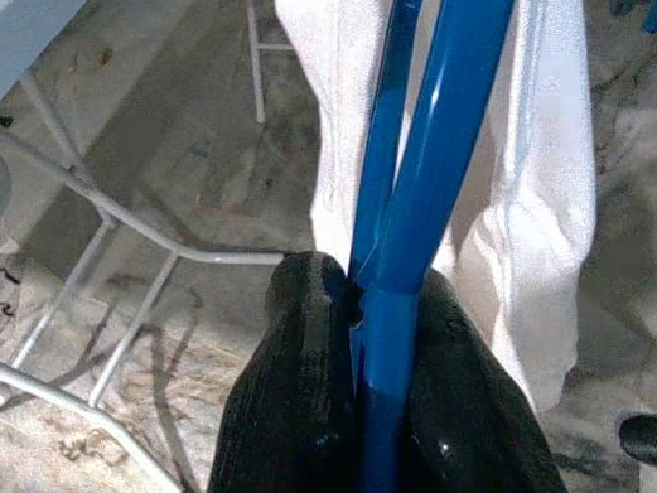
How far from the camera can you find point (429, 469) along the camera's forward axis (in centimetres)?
5.6

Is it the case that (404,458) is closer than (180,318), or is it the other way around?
(404,458)

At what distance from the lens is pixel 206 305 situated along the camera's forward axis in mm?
1109

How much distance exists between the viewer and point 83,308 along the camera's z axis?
46.76 inches

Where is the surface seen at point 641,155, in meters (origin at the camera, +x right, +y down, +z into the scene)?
(0.632, -0.184, 1.044)

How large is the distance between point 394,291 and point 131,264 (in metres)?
1.253

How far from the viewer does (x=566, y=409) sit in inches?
31.68

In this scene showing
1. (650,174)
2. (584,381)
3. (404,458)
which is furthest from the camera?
(650,174)

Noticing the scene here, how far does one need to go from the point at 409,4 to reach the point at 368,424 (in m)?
0.076

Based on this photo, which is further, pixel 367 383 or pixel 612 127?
pixel 612 127

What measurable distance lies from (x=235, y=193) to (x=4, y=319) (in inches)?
25.54

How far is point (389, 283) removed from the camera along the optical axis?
2.52 inches

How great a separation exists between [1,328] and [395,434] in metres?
1.433

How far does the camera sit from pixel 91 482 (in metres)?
0.970

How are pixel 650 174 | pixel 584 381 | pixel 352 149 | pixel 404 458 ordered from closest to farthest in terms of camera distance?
pixel 404 458, pixel 352 149, pixel 584 381, pixel 650 174

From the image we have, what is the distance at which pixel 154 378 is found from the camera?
3.443ft

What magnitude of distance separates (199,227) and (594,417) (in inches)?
35.50

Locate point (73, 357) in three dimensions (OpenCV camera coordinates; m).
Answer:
(-0.567, 0.247, 1.122)

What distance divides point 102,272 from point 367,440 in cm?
129.5

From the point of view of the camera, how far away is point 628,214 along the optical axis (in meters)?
0.982

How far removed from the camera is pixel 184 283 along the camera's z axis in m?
1.160

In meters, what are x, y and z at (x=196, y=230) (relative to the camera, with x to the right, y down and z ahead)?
(-0.320, -0.040, 1.229)
